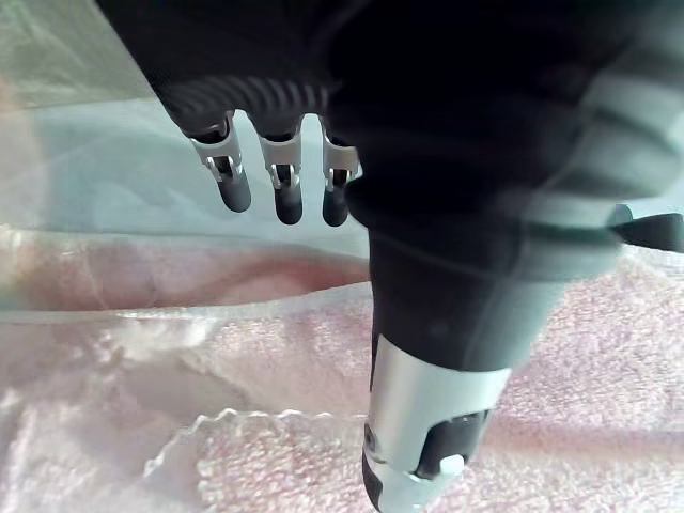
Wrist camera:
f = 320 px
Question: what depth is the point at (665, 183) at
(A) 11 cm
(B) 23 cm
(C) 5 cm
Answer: C

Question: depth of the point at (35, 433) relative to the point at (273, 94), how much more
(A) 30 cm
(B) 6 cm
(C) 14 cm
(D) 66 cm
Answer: B

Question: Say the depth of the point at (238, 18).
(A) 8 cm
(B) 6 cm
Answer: B

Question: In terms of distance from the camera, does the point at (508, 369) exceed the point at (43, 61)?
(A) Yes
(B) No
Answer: B

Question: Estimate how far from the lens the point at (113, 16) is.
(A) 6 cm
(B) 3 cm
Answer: A

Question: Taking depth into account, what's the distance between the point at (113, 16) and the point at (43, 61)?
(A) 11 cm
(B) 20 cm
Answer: B

